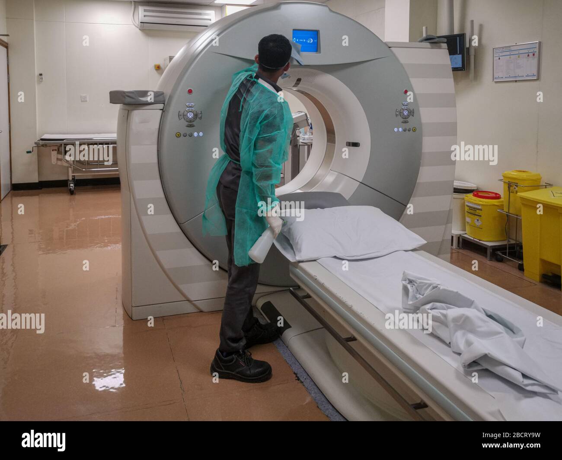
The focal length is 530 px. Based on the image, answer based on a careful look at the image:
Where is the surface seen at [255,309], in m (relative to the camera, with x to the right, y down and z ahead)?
(-0.14, 0.42, 2.80)

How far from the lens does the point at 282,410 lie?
6.19 ft

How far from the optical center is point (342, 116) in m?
2.80

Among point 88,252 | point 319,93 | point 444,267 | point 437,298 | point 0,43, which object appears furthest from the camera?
point 0,43

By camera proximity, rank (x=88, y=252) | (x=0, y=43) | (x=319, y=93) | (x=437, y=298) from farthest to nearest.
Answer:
(x=0, y=43) > (x=88, y=252) > (x=319, y=93) > (x=437, y=298)

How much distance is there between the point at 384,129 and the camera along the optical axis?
9.10 feet

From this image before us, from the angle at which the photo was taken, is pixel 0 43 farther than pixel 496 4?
Yes

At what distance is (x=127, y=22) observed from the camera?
6570 mm

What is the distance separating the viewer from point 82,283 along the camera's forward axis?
320 centimetres

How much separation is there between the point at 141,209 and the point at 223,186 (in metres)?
0.57

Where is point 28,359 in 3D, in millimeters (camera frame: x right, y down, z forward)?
(-1082, 556, 2254)

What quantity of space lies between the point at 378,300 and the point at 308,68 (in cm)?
128

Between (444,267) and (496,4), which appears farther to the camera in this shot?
(496,4)

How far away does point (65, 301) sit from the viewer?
292cm

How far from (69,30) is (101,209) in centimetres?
254

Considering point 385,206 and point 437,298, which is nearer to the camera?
point 437,298

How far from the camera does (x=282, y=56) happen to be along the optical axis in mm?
2020

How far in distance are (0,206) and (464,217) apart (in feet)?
14.4

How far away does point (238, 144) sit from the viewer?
2.08 m

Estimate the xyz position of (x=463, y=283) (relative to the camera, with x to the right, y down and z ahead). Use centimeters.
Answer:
(68, 20, 196)

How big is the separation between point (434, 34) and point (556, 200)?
6.59 feet

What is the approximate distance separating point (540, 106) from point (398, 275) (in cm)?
228

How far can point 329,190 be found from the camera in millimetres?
2855
